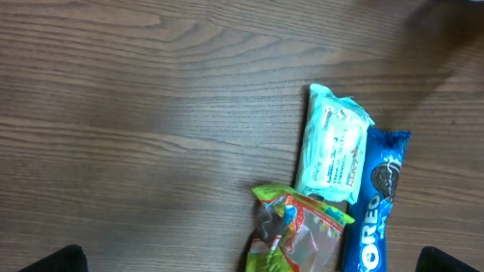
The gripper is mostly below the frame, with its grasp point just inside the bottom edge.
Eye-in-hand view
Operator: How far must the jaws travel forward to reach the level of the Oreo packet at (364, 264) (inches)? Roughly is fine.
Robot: 8
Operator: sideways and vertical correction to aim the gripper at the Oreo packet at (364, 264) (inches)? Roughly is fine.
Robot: right 5, down 8
